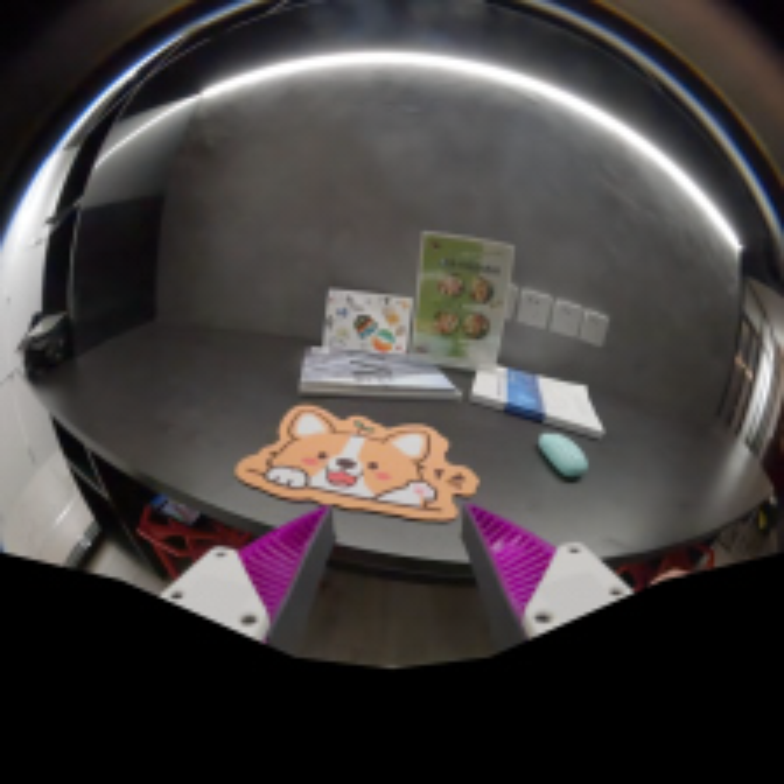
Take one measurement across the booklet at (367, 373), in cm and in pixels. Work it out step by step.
Real size ≈ 30.5 cm
Edge pixels: (303, 370), (450, 378)
Size in the image = √((450 - 303)² + (378 - 370)²) = 147 px
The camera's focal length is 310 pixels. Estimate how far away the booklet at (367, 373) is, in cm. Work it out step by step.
Depth = focal length · real size / size in the image = 310 · 30.5 / 147 = 64.3 cm
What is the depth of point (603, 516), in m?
0.311
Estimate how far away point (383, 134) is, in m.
0.580
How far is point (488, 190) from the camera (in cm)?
61.8
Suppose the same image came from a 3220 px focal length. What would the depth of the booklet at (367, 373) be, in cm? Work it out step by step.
Depth = focal length · real size / size in the image = 3220 · 30.5 / 147 = 668.1 cm
